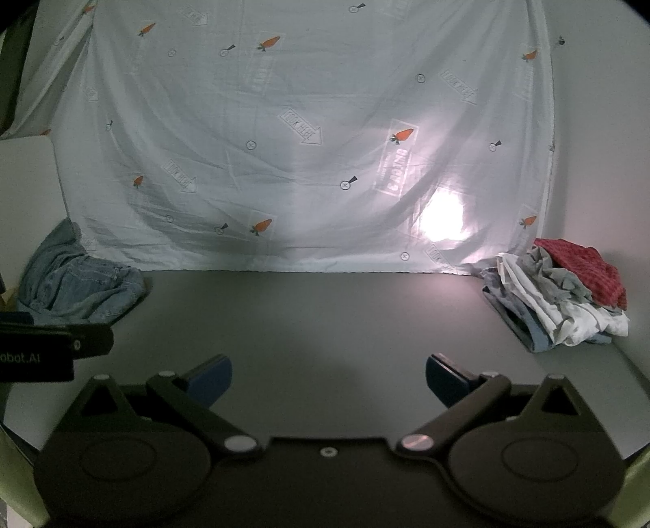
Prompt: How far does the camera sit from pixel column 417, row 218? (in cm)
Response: 84.6 centimeters

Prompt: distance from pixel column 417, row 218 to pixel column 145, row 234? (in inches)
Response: 35.4 inches

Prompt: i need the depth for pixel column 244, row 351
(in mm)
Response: 554 millimeters

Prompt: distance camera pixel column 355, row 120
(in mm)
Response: 733 millimeters

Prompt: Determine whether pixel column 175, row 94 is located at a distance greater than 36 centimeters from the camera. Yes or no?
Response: yes

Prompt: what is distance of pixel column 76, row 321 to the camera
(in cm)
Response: 53.1 centimeters

